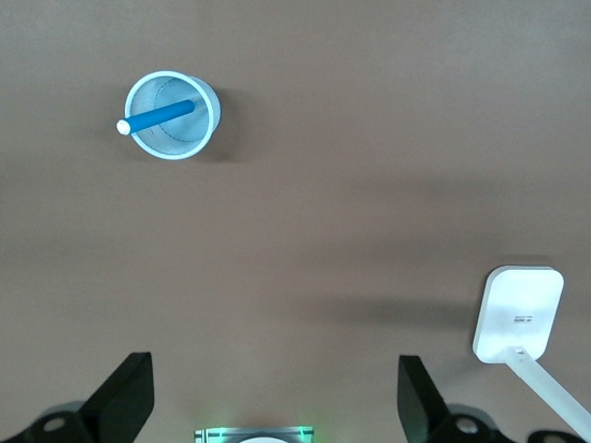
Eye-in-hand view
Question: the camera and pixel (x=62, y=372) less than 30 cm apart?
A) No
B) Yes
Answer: A) No

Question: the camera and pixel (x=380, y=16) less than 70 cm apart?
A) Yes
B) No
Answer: A) Yes

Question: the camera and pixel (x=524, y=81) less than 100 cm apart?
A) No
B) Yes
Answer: B) Yes

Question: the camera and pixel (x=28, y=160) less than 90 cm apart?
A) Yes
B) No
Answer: A) Yes

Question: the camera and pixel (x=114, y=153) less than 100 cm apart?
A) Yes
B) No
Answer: A) Yes

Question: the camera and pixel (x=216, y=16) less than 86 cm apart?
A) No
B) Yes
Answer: B) Yes

